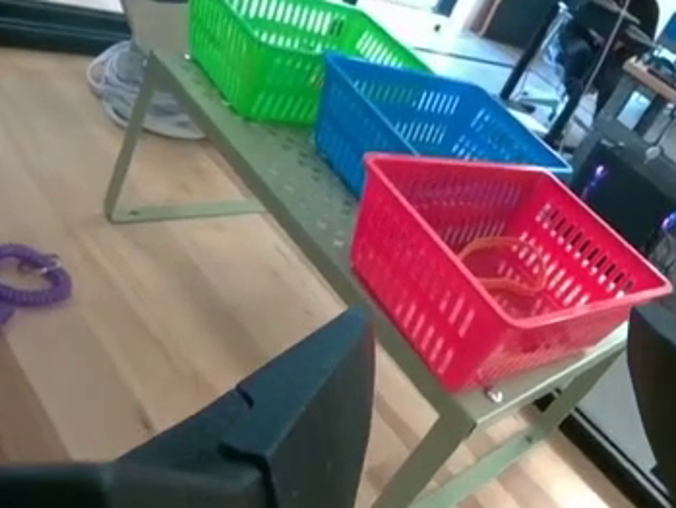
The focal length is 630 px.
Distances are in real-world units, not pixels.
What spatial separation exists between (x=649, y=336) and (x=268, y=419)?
0.189 feet

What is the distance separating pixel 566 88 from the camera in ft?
10.878

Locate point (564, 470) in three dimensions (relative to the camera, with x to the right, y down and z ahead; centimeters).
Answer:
(17.5, 16.7, 46.7)

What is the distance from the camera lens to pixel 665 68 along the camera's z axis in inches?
111.57

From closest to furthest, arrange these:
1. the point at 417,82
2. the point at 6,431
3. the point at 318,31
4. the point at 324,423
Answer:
1. the point at 324,423
2. the point at 6,431
3. the point at 417,82
4. the point at 318,31

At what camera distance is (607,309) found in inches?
10.91

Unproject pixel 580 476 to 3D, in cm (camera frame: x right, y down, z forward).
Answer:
(18.7, 17.3, 46.8)

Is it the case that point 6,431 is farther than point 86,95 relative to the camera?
No

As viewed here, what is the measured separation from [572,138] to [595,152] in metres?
0.563

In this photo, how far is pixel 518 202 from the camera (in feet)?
1.226

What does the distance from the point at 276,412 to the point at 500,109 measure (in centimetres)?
41.4

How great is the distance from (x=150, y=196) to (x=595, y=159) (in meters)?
2.663

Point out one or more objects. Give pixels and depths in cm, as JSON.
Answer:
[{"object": "small pale green stand", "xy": [307, 241], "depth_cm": 33.8}]

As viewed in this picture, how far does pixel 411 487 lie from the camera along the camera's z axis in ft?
0.997

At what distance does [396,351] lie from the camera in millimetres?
297

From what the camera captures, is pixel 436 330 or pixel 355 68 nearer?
pixel 436 330

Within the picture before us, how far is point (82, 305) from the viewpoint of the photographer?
43.0 cm

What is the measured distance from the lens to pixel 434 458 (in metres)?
0.291
